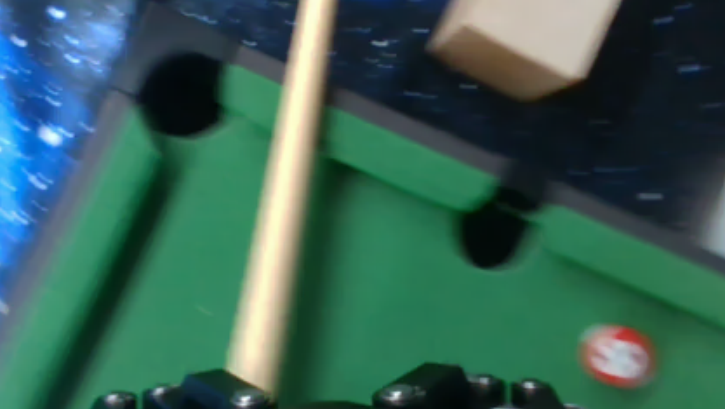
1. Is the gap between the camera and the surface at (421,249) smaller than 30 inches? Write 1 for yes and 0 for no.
1
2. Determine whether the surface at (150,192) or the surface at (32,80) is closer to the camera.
The surface at (150,192)
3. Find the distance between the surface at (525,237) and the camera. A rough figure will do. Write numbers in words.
Thirteen inches
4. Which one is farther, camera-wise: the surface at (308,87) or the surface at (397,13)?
The surface at (397,13)
